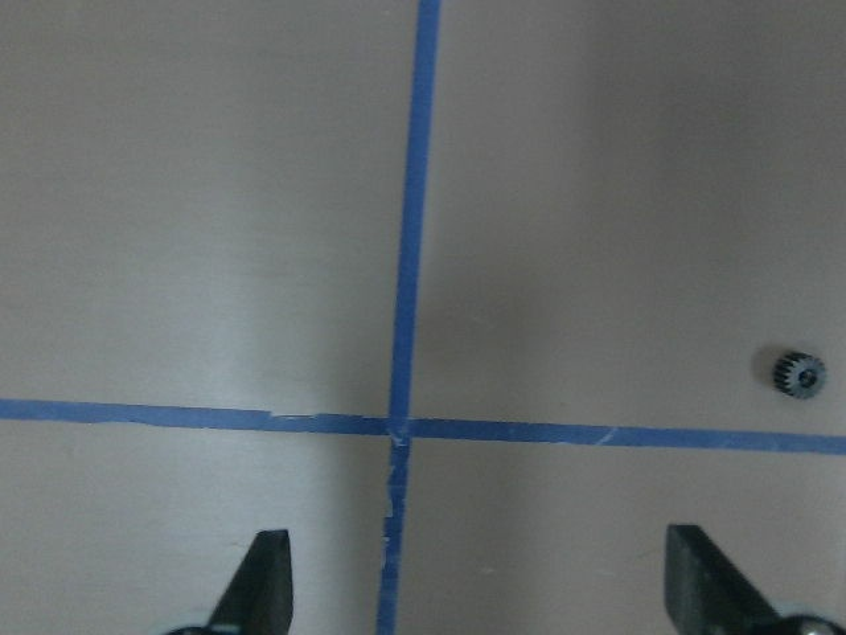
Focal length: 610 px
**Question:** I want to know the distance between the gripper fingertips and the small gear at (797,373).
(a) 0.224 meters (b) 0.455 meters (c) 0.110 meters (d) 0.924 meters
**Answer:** a

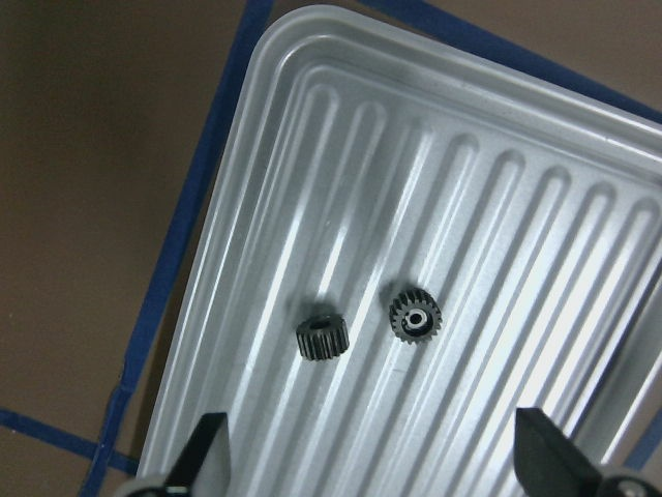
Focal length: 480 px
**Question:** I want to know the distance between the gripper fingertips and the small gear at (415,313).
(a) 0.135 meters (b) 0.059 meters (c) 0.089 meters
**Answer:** b

